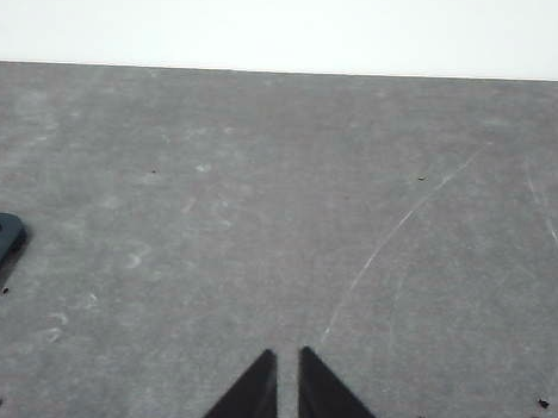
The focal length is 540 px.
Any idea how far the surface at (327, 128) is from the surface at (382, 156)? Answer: 8.0 cm
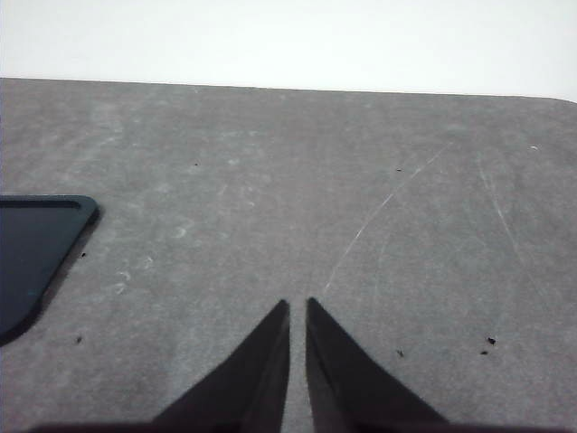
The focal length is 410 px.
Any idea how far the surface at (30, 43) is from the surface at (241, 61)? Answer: 33.5 cm
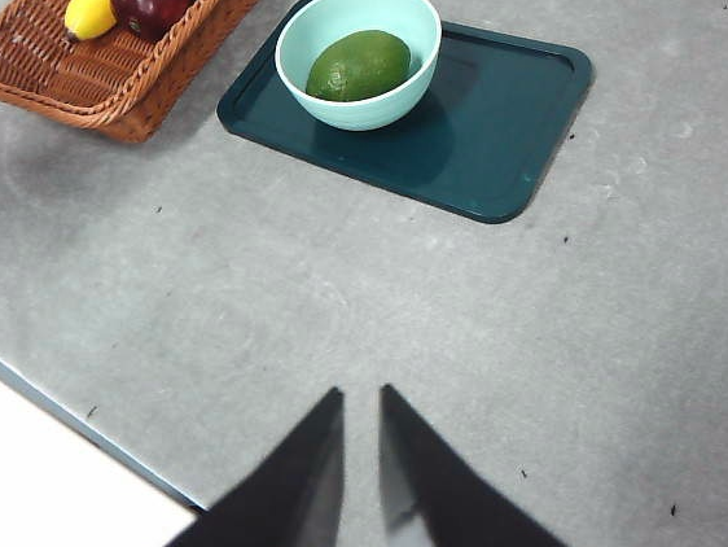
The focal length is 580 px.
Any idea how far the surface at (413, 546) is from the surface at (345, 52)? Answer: 38.5 cm
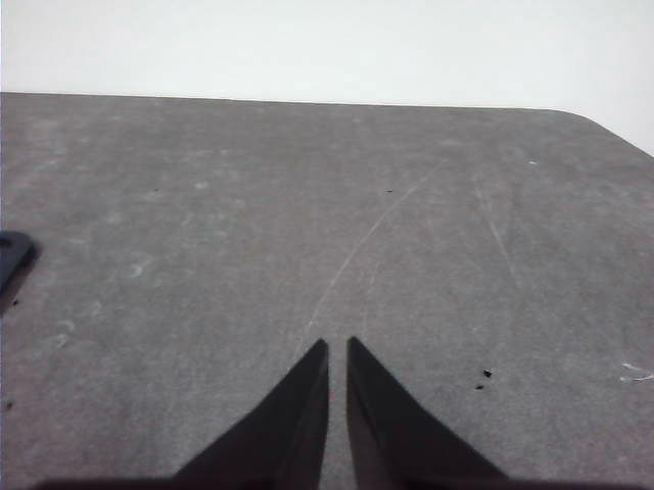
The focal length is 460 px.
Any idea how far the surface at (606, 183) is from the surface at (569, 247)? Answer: 17.7 cm
